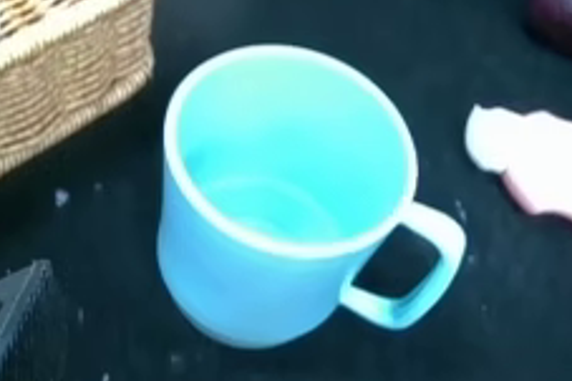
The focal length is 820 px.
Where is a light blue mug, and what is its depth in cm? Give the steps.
Position in the image: (293, 160)
Opposite edges: (312, 51), (312, 326)
Size in the image = 326 − 51 = 275 px
Actual size ≈ 9.5 cm
Depth = focal length × actual size ÷ size in the image = 820 × 9.5 ÷ 275 = 28.3 cm
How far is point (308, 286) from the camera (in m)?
0.265
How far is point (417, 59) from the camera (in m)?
0.414
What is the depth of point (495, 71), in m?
0.422
